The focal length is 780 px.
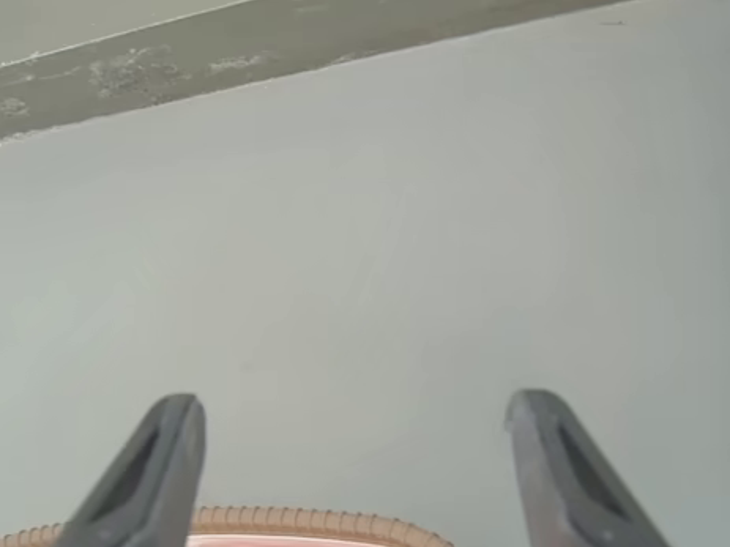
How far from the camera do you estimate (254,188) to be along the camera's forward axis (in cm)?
56.8

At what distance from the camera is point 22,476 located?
1.688 feet

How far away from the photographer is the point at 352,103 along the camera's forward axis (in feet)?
1.880

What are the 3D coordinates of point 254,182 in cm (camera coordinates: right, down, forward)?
(-8.0, -6.5, 57.1)

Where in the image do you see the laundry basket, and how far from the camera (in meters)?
(297, 522), 0.290 meters

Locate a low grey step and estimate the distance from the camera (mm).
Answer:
(267, 59), 598 mm

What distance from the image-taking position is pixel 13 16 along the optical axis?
2.199 feet

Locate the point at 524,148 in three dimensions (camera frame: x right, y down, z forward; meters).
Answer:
(0.099, -0.076, 0.500)

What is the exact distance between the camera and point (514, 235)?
0.472 metres

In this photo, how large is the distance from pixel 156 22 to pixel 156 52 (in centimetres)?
2.5

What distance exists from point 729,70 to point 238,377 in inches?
13.68

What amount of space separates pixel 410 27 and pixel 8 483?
425 millimetres

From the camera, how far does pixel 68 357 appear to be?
21.81 inches

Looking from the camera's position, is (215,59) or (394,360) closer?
(394,360)

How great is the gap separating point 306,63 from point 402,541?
16.46 inches

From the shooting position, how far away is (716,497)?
1.185 ft

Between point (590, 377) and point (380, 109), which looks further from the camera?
point (380, 109)

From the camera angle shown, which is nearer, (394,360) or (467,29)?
(394,360)

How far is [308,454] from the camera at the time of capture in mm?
446
